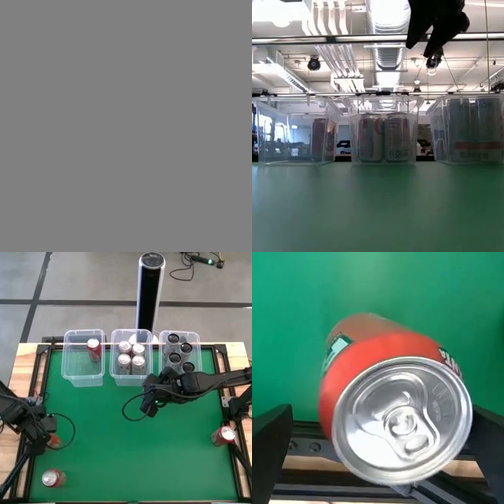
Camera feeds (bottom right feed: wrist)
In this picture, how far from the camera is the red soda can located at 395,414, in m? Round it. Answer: 0.09
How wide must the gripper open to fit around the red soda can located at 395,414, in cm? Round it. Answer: 6
